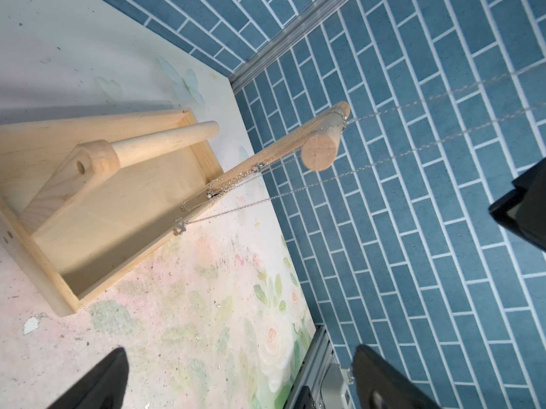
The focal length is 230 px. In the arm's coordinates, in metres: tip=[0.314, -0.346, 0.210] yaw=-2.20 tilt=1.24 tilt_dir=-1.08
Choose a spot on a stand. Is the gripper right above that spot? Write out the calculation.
Stand: at (2, 226)
Where the gripper would land: (60, 360)
Error right in the image ≈ -0.077 m
Error up in the image ≈ 0.082 m
Image right, in the arm's axes = (cos(yaw), sin(yaw)) = (cos(-2.20), sin(-2.20)) = (-0.589, -0.808)
Image up, in the arm's axes = (-sin(yaw), cos(yaw)) = (0.808, -0.589)
Move = error right × image right + error up × image up = -0.077 × (-0.589, -0.808) + 0.082 × (0.808, -0.589) = (0.112, 0.014) m
Target = tip + move = (0.314, -0.346) + (0.112, 0.014) = (0.426, -0.332) m
Distance to move = √(0.112² + 0.014²) = 0.113 m
Lined up (within 0.02 m)? 0.113 ≥ 0.02, so no
